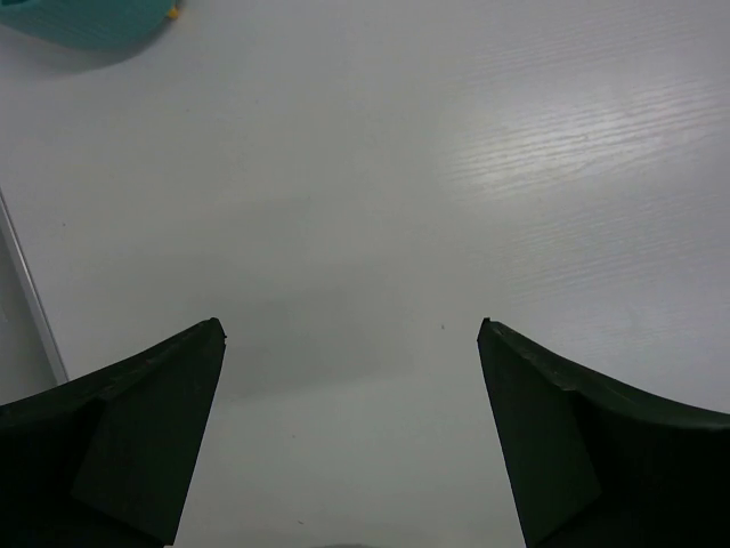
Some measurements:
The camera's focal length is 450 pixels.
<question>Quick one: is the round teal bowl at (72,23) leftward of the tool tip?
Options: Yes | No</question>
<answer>Yes</answer>
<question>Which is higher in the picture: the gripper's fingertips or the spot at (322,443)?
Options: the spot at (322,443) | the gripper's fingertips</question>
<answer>the gripper's fingertips</answer>
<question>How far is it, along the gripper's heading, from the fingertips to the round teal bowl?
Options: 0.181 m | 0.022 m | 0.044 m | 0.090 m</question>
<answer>0.181 m</answer>
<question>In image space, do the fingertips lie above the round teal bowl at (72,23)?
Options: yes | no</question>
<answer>no</answer>
